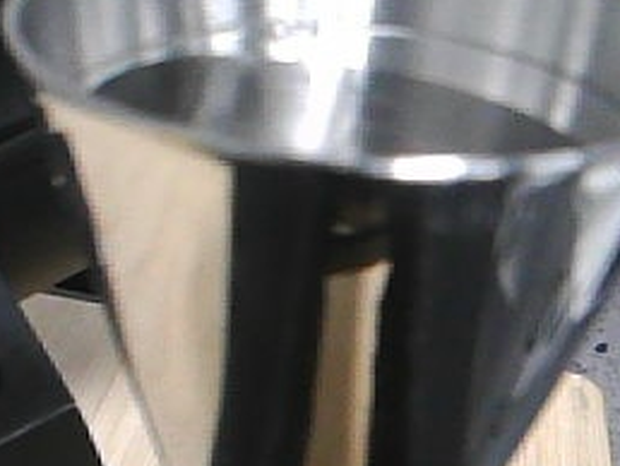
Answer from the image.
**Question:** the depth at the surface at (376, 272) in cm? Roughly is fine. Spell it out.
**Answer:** six centimetres

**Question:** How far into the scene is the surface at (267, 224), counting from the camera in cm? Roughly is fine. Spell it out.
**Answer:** six centimetres

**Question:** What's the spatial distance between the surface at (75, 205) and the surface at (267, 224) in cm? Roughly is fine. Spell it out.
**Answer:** two centimetres

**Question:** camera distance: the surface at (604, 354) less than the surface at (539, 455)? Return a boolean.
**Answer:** false

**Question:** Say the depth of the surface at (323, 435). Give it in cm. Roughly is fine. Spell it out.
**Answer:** seven centimetres

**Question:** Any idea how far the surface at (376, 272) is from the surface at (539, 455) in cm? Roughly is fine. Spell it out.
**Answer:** twenty-two centimetres

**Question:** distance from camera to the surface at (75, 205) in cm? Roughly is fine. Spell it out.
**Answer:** eight centimetres

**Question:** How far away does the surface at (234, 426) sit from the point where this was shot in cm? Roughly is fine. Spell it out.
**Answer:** seven centimetres

